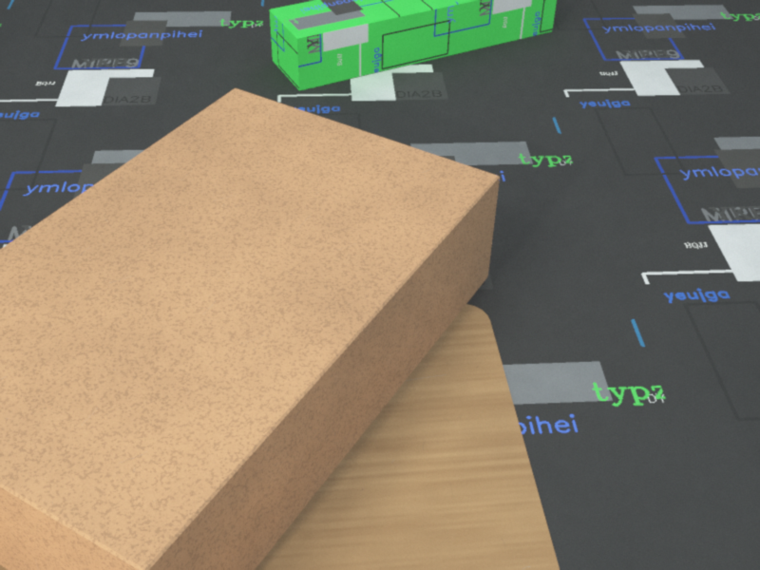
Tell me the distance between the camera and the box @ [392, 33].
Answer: 59.1 centimetres
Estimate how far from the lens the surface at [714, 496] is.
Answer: 35.9 centimetres
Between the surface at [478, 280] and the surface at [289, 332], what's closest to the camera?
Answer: the surface at [289, 332]
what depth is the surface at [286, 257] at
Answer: 36.9 centimetres
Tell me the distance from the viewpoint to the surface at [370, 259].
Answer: 36.9 centimetres
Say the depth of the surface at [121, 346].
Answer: 33.1 centimetres
